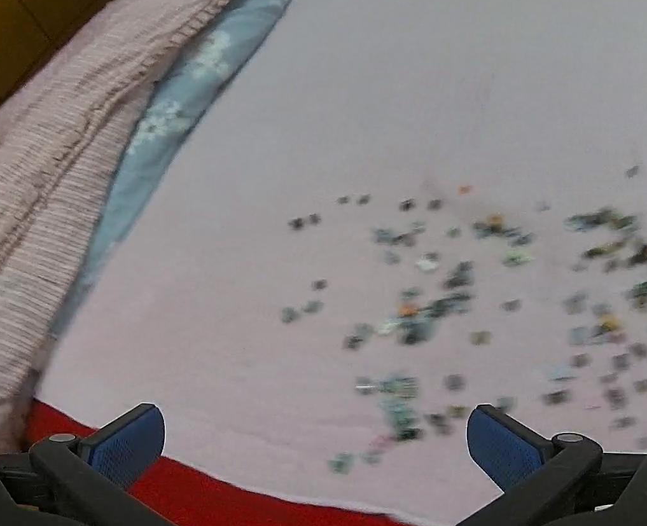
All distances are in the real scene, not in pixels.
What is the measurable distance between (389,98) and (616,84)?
0.32m

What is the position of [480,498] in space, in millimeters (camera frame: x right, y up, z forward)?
(125, -184, 327)

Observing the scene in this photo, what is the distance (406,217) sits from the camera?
1.631 feet

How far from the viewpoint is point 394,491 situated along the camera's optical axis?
351 mm

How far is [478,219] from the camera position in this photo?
18.38 inches

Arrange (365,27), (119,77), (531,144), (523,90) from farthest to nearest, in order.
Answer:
(365,27) → (119,77) → (523,90) → (531,144)

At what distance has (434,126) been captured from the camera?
0.56 meters

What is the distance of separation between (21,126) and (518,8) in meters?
0.85

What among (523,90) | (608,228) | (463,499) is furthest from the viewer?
(523,90)

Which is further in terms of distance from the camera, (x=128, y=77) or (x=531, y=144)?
(x=128, y=77)

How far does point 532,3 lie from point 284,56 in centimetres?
45.0

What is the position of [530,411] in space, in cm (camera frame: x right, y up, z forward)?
(17.2, -12.0, 35.0)

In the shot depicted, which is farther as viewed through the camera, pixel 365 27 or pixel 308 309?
pixel 365 27

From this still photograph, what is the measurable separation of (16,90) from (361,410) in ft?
7.65

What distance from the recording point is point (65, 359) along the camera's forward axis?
0.55m

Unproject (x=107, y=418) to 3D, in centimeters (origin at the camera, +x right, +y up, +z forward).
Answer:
(-24.7, -17.4, 47.9)

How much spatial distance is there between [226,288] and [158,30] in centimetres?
51.2

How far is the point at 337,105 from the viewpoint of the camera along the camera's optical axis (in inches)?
25.42

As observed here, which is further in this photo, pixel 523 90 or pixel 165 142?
pixel 165 142

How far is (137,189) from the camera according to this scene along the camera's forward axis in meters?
0.66

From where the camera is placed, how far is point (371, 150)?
0.57m

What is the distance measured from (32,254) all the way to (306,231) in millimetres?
375

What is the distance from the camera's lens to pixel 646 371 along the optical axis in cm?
33.2
